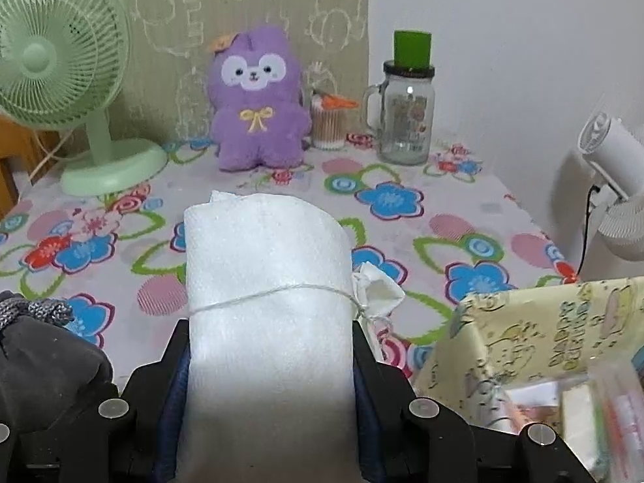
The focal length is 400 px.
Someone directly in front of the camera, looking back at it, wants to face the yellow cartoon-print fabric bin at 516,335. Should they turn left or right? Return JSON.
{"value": "left"}

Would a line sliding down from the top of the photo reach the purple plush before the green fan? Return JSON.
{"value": "no"}

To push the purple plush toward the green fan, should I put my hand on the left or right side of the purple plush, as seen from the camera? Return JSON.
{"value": "right"}

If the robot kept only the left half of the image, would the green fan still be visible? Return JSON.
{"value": "yes"}

